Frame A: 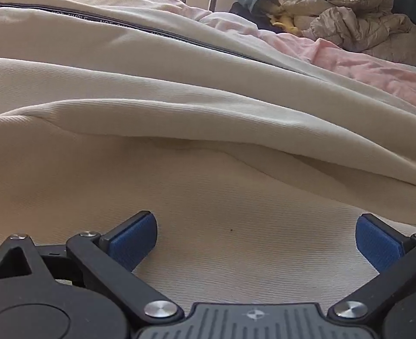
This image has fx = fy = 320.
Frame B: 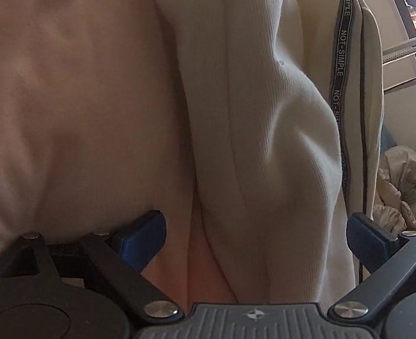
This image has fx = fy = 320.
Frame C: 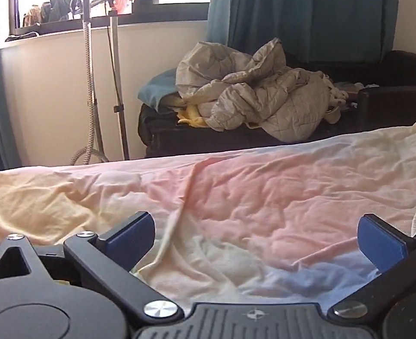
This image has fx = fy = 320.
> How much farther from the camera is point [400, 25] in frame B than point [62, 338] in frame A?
116 centimetres
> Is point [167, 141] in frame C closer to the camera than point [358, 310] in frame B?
No
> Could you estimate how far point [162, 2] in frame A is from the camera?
40 centimetres
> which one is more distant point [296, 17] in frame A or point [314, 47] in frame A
Point [296, 17] in frame A
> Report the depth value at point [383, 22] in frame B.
125 centimetres
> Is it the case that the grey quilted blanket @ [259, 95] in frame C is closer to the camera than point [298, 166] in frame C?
No
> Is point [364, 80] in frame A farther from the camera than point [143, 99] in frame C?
No
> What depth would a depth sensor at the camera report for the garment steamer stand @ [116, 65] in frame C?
128 centimetres
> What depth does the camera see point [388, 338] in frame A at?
5 centimetres
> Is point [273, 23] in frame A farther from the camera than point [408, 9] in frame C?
No
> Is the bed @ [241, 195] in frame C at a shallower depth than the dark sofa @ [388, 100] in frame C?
Yes
